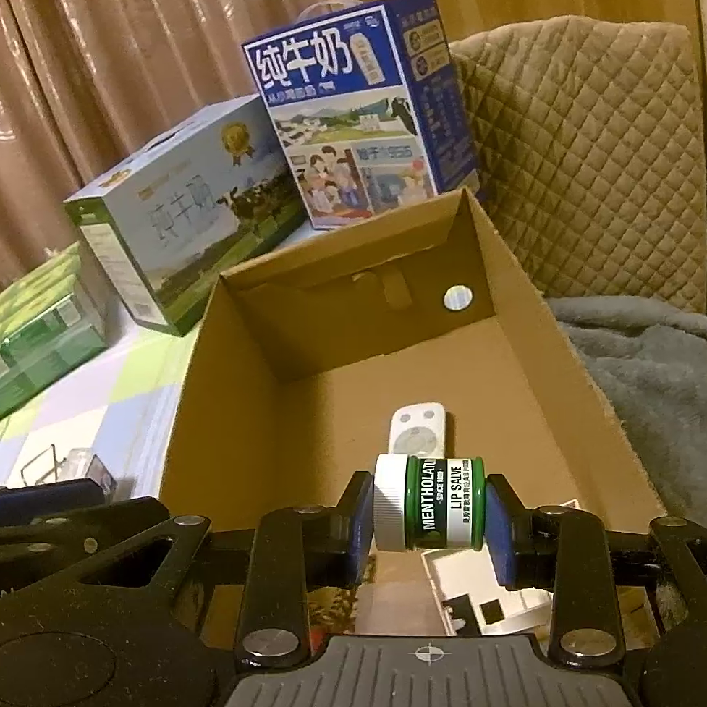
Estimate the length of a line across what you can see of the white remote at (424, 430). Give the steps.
True size ≈ 4.3 cm
Opposite edges: (389, 430), (446, 430)
Apparent size = 446 - 389 = 57 px
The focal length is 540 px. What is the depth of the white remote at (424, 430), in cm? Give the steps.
Depth = focal length × true size / apparent size = 540 × 4.3 / 57 = 40.7 cm
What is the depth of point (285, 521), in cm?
9.1
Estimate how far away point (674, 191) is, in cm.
72.0
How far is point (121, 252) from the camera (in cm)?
53.9
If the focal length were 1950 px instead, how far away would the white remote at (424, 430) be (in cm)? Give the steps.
Depth = focal length × true size / apparent size = 1950 × 4.3 / 57 = 147.1 cm
